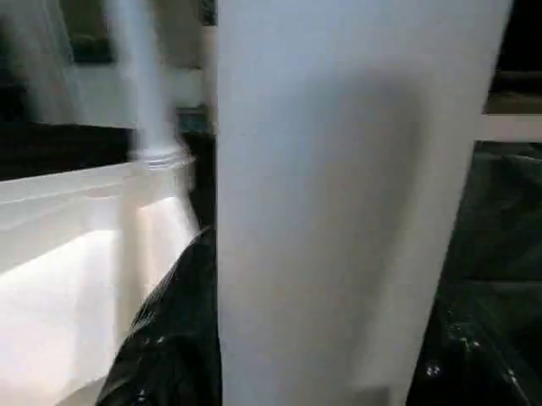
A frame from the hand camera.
### What's the distance to the spot at pixel <163, 320> from the camera position?
The camera is 0.061 metres from the spot at pixel <163, 320>.

### Please tell me the depth of the spot at pixel <450, 337> as seen from the camera.
About 0.063 metres from the camera.

### Measure the straight-line distance from the spot at pixel <474, 331> to the spot at pixel <163, 320>.
It comes to 0.058 metres.

### What's the range from the camera to the spot at pixel <474, 324>?
I'd say 0.063 metres.

### From this vantage point, how far off is the spot at pixel <179, 283>?
It's 0.069 metres away.

### Say how far the spot at pixel <494, 358> is from the spot at pixel <474, 324>.
0.006 metres

### Work out how far the spot at pixel <153, 320> is from the camera's viewpoint.
The depth is 0.060 metres.

